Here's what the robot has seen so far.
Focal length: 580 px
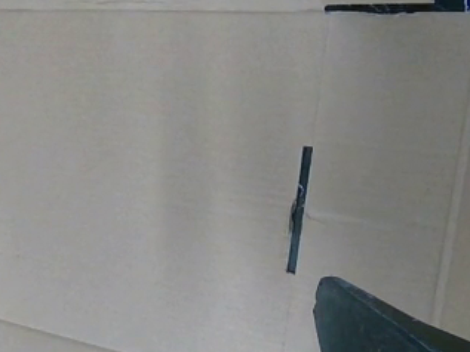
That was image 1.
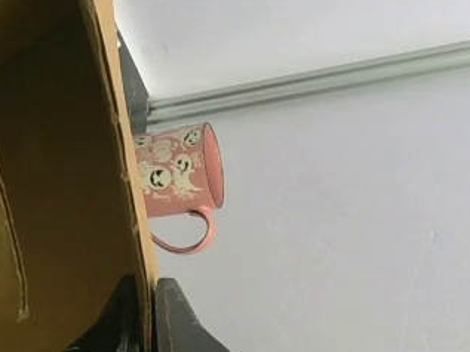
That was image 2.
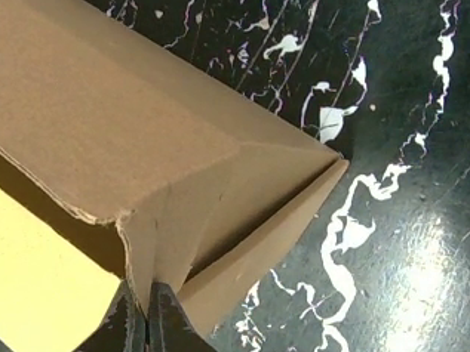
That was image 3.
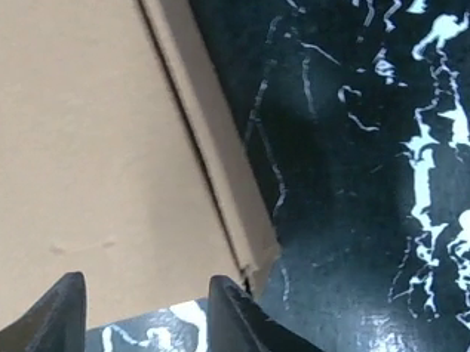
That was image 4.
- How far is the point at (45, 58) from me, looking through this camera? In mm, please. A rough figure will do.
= 218
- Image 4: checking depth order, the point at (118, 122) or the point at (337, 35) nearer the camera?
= point at (118, 122)
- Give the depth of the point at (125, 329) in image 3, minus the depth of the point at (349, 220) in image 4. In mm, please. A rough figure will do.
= -161
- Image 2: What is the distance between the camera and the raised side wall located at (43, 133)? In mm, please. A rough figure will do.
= 135
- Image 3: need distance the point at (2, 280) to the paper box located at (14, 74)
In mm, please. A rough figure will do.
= 75
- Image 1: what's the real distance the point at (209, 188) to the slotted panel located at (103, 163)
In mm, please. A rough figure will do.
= 61
